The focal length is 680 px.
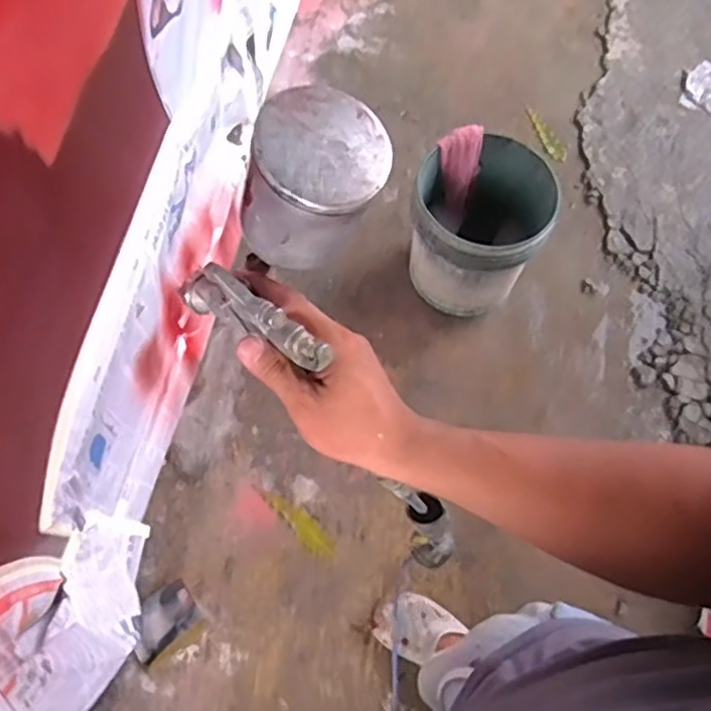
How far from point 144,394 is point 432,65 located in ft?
5.11

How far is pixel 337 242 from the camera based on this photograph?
41.3 cm

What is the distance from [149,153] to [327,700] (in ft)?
3.49

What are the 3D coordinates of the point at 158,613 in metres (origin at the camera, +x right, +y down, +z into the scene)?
(-0.402, 0.528, 1.386)

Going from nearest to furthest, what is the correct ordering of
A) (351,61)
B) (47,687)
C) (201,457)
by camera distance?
(47,687) < (201,457) < (351,61)

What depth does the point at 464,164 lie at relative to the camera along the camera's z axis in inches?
60.96

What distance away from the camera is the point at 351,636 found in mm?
1381

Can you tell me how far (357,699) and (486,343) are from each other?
0.84 metres

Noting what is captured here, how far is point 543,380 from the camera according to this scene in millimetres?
1648

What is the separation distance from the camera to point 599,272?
1796 millimetres

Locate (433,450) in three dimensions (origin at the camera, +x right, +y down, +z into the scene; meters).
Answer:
(0.049, 0.060, 0.427)

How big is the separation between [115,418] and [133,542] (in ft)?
0.69

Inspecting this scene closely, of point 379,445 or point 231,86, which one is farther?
point 231,86

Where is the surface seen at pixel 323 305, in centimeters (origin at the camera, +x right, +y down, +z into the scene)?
(-7.7, -12.1, 164.0)

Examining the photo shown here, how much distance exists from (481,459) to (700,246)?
5.653 ft

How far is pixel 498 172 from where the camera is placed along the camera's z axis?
1551mm

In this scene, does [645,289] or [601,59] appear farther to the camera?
[601,59]

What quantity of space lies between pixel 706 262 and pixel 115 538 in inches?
64.43

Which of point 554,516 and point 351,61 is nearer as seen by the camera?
point 554,516

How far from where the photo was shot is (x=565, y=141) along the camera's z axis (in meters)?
2.00

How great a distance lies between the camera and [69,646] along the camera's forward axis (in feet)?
2.40

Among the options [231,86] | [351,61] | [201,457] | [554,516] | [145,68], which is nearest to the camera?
[554,516]

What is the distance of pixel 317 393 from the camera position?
0.42m
